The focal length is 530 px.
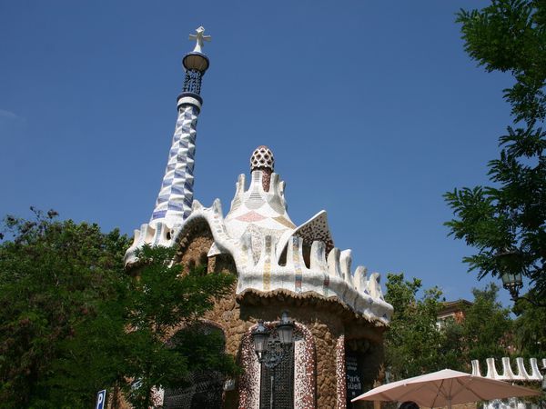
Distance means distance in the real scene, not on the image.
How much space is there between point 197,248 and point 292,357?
3.45 meters

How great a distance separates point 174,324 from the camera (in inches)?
353

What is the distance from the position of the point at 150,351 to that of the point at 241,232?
440 centimetres

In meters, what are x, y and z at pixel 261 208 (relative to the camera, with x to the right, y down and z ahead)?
(-0.27, 0.10, 12.59)

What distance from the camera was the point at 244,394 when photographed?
31.1ft

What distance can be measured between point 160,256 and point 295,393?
342cm

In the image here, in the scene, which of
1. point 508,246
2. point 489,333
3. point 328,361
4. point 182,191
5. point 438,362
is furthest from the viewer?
point 489,333

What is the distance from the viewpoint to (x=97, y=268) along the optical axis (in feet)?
48.7

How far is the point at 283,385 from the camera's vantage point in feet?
31.5

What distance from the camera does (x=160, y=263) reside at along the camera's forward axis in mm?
9242

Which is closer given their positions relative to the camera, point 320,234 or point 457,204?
point 457,204

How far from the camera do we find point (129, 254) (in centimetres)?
1303

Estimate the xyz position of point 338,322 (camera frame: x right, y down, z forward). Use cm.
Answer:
(133, 237, 1061)

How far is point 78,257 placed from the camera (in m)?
15.0

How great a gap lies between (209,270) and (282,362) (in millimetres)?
2477

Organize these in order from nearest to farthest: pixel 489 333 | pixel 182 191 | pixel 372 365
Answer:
1. pixel 372 365
2. pixel 182 191
3. pixel 489 333

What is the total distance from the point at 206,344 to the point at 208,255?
257 cm

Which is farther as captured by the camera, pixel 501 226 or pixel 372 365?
pixel 372 365

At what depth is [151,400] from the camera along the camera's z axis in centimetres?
932

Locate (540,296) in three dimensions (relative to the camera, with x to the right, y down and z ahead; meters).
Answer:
(3.13, 1.08, 6.16)

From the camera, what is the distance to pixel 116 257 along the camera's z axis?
61.1 feet

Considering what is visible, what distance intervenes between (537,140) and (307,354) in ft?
17.9

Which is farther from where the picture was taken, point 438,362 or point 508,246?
point 438,362
